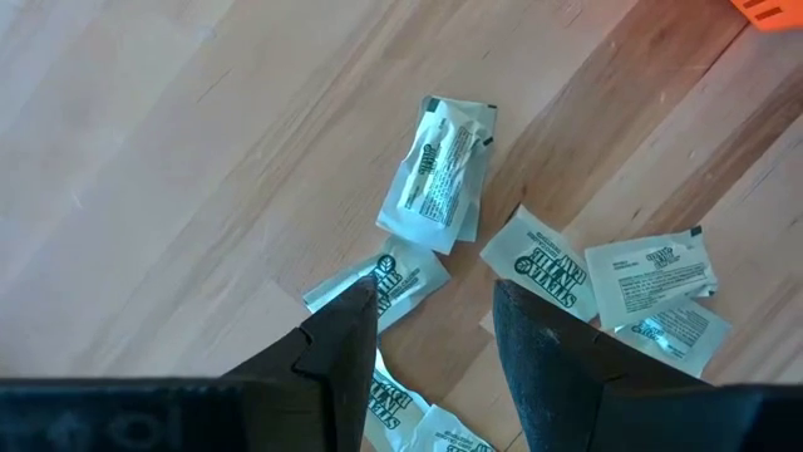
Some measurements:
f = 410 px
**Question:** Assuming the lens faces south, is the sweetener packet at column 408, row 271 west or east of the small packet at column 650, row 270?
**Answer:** East

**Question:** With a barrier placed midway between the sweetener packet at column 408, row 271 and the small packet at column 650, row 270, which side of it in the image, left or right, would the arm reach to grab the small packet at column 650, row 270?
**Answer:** Right

